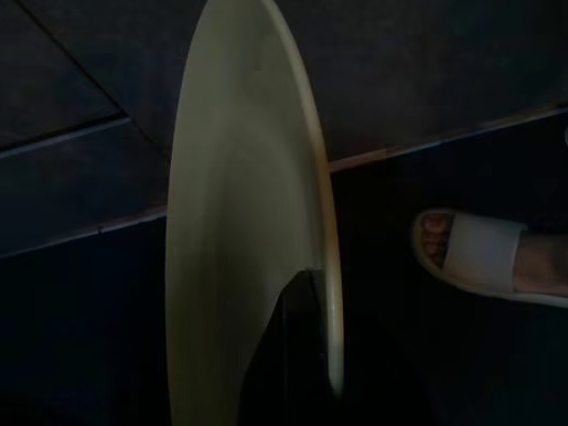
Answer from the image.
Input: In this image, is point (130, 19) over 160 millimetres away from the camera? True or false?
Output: True.
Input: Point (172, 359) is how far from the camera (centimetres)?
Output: 19.7 centimetres.
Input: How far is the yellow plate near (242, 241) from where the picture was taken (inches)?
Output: 6.8 inches.
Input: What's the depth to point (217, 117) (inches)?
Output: 6.8 inches.
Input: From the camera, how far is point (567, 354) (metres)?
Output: 0.569 metres.
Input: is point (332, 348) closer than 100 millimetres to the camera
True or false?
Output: True.
